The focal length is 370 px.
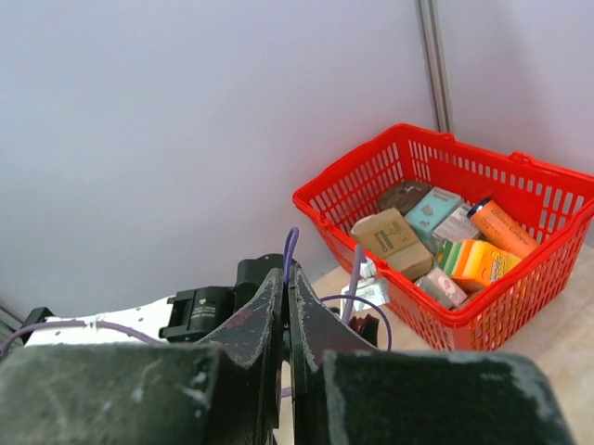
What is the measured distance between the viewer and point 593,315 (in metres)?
0.61

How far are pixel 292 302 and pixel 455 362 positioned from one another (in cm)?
7.4

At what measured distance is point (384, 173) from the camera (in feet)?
2.82

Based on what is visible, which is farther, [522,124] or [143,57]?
[522,124]

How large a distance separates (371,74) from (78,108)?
0.56 m

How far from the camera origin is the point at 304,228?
2.862ft

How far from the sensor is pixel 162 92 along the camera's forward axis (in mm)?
611

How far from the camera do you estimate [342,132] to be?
798 mm

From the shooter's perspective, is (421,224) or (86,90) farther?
(421,224)

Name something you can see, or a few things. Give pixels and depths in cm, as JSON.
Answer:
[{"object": "red basket", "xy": [557, 269], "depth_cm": 56.6}]

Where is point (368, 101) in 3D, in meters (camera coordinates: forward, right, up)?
(0.791, 0.157, 0.271)

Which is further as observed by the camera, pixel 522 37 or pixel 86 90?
pixel 522 37

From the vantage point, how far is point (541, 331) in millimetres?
623

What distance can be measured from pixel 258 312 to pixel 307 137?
705 mm

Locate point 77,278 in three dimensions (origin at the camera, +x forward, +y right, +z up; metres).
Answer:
(0.693, -0.422, -0.102)

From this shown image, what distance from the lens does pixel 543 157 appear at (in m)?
0.71

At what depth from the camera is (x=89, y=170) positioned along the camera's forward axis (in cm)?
61.7

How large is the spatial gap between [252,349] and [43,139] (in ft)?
2.14
